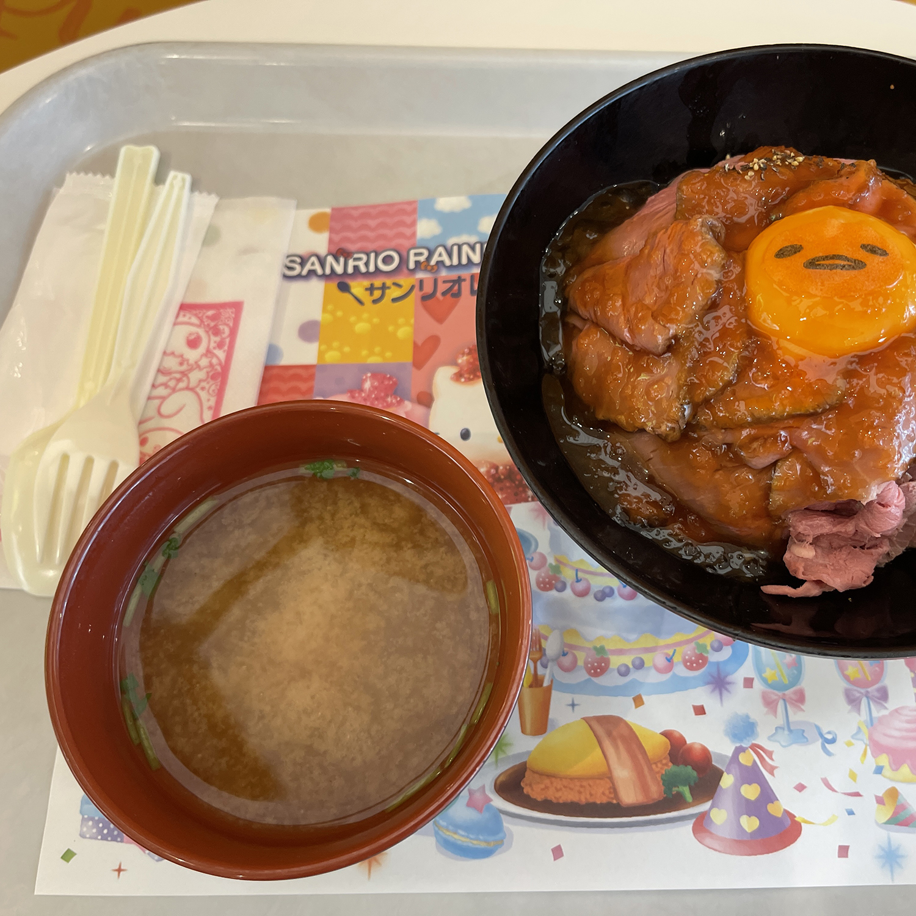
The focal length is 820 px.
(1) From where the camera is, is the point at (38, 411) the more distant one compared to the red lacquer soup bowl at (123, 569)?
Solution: yes
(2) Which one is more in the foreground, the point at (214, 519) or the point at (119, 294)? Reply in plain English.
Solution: The point at (214, 519) is closer to the camera.
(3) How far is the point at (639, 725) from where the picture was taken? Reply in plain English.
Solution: 0.217 m or so.
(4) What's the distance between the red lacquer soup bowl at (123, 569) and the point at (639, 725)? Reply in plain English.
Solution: It's about 0.133 m.
